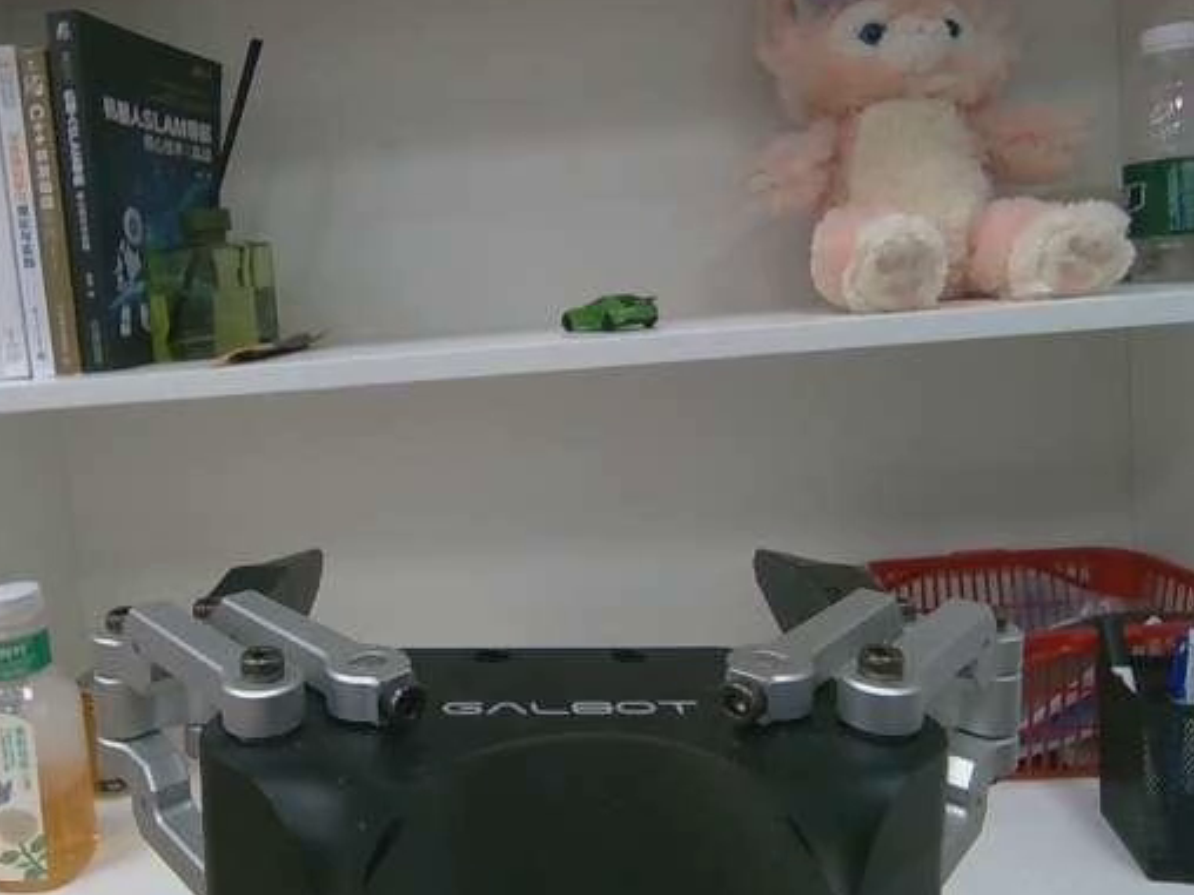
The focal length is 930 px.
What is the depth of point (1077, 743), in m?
0.651
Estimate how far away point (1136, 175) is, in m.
0.652
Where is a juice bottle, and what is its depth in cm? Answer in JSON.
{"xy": [29, 771], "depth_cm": 61.7}
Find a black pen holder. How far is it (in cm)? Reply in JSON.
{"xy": [1176, 766], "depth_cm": 54.0}
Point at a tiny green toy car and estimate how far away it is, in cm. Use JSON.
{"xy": [612, 311], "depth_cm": 63.4}
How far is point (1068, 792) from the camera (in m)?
0.639
